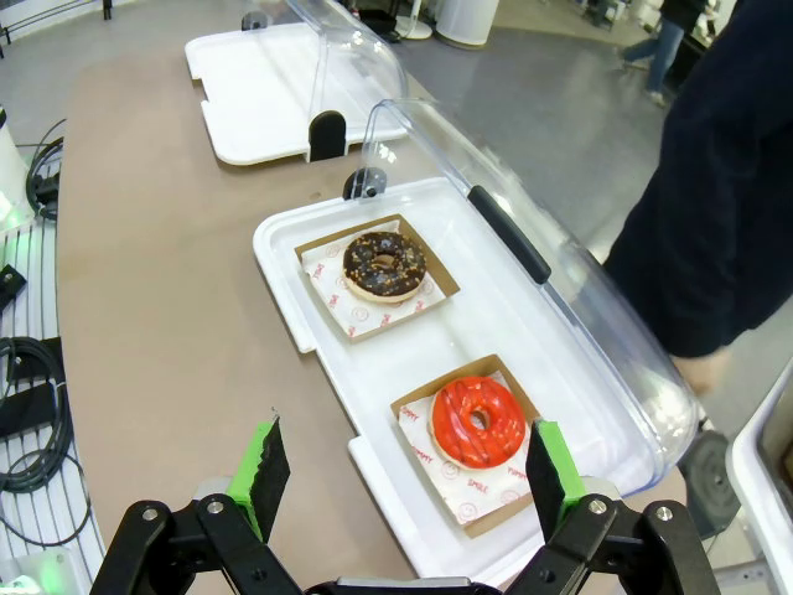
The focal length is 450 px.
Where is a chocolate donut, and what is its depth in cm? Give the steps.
Position in the image: (384, 260)
Endpoints: (343, 267), (425, 267)
Apparent size = 425 − 343 = 82 px
Real size ≈ 9.0 cm
Distance from the camera = focal length × real size ÷ apparent size = 450 × 9.0 ÷ 82 = 49.4 cm
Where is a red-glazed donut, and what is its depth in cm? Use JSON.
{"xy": [472, 397], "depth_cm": 41.3}
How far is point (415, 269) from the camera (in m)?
0.494
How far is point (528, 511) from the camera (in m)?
0.396
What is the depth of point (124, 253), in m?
0.476
